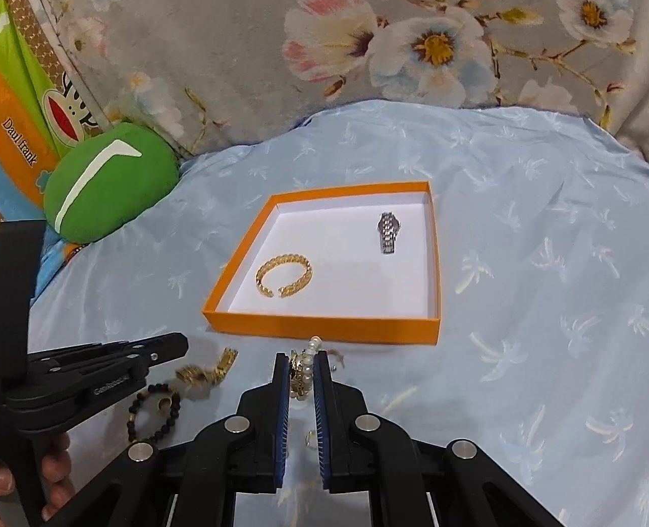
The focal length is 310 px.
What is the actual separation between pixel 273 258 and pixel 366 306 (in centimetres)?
12.5

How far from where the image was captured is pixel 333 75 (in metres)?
0.491

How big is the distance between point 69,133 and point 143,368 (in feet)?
2.677

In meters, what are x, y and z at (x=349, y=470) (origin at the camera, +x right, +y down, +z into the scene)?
(0.006, 0.046, 0.059)

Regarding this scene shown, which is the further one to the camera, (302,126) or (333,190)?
(302,126)

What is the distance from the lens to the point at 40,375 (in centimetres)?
8.8

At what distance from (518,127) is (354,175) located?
0.293m

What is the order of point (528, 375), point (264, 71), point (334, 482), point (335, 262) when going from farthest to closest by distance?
point (264, 71) → point (335, 262) → point (528, 375) → point (334, 482)

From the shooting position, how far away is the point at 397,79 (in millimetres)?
471

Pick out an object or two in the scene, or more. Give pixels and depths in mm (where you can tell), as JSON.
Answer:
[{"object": "silver watch", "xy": [388, 232], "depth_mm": 323}, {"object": "gold bangle", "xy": [282, 275]}, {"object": "orange box", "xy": [324, 326], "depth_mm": 240}, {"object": "green cushion", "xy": [107, 179], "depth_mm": 558}, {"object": "gold watch", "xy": [207, 370], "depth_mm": 254}, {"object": "black bead bracelet", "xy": [154, 415]}]

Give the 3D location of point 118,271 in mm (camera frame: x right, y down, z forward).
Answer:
(-338, 8, 435)

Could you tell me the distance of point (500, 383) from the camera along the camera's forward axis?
0.617 ft

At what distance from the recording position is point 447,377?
0.204m

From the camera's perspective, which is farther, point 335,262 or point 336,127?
point 336,127

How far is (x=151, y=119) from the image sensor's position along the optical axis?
23.69 inches

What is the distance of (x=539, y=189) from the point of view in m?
0.325

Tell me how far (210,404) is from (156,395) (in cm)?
6.5

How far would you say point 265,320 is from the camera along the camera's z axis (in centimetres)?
25.4
